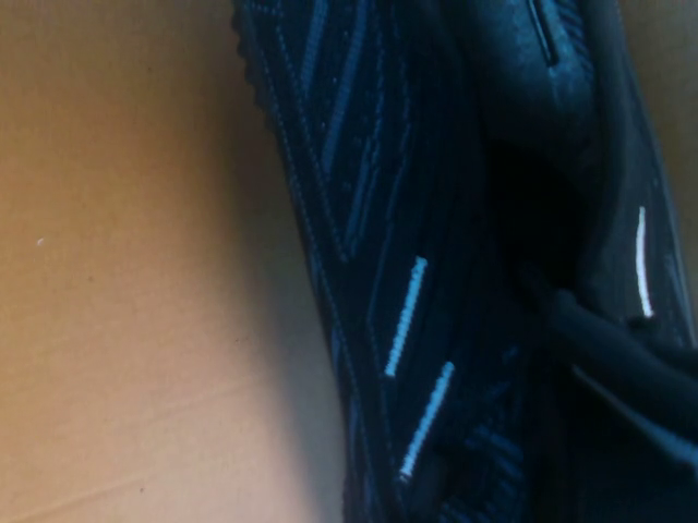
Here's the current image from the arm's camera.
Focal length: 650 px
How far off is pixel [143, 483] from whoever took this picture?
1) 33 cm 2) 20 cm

2

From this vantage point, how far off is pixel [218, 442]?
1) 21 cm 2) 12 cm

1

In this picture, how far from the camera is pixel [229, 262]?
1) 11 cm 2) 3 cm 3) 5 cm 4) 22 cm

4

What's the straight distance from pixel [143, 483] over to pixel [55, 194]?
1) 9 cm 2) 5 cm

1

